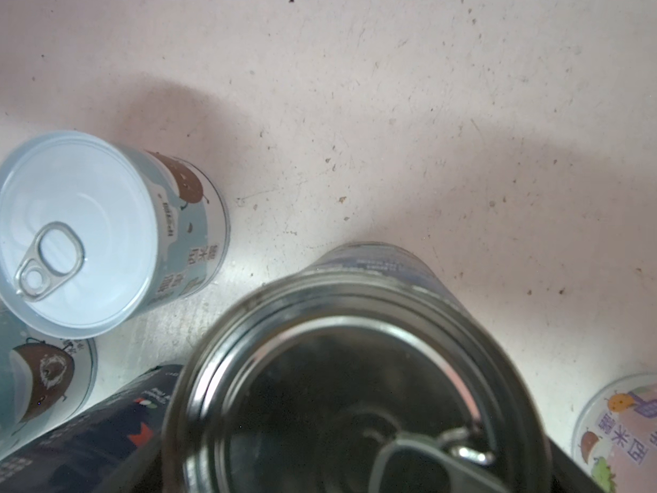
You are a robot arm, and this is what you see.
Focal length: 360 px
(1) Estimate, in the real 3D scene, the distance from pixel (1, 13) to pixel (568, 151).
Solution: 31.7 centimeters
(2) Check which of pixel (202, 303) and pixel (399, 303) is farther from the camera.
Solution: pixel (202, 303)
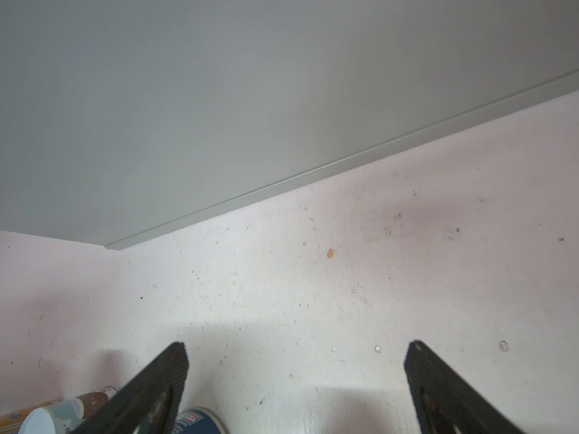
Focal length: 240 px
(3) Estimate, in the real 3D scene, the distance from pixel (348, 65) to pixel (239, 55).
Solution: 5.6 centimeters
(4) Check which of pixel (202, 377) and pixel (348, 65) is farther from the camera.
Solution: pixel (202, 377)
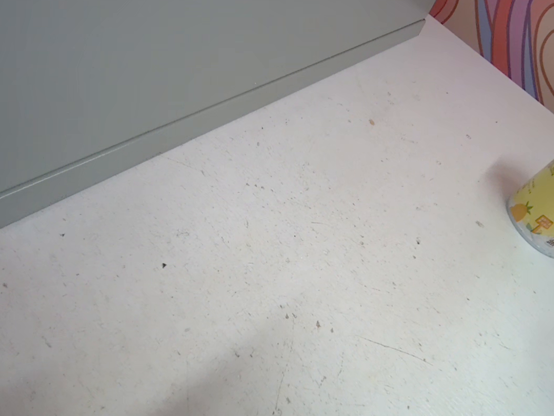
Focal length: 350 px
(5) Estimate, in the real 3D scene, the distance from pixel (394, 313) to pixel (536, 191).
Solution: 19.0 centimeters
(6) Check which of pixel (249, 129) and pixel (198, 46) is farther from the camera.
Solution: pixel (249, 129)
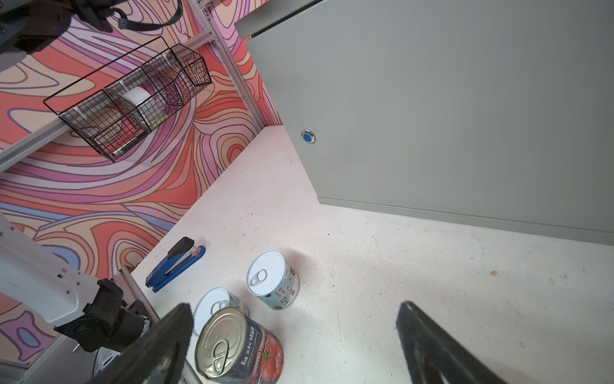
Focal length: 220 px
(7) Estimate, in the real 3D scene, the distance from pixel (529, 254) to pixel (250, 92).
Solution: 94.6 centimeters
(8) Check which of pixel (462, 350) and pixel (250, 92) is farther from the camera.
Solution: pixel (250, 92)
